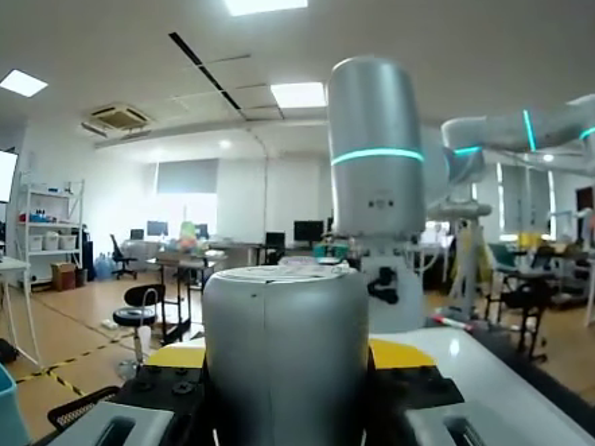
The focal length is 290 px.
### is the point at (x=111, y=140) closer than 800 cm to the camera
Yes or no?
Yes.

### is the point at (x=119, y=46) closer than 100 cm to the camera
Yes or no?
No.

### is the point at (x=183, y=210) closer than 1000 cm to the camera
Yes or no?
Yes.

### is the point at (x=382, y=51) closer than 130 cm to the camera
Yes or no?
No.

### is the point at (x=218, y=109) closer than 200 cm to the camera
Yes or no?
No.

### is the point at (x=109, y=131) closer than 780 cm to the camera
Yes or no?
Yes.

